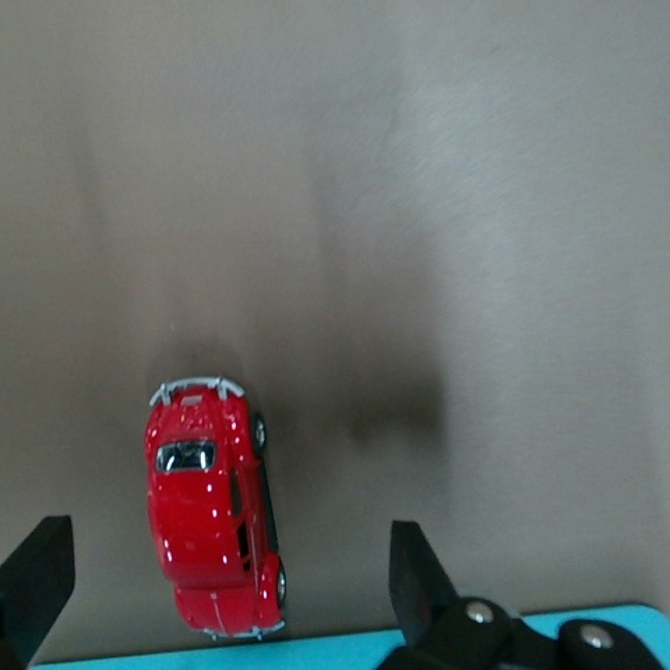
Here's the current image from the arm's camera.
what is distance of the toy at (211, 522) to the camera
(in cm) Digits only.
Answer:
19.9
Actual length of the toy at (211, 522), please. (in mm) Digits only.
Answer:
106
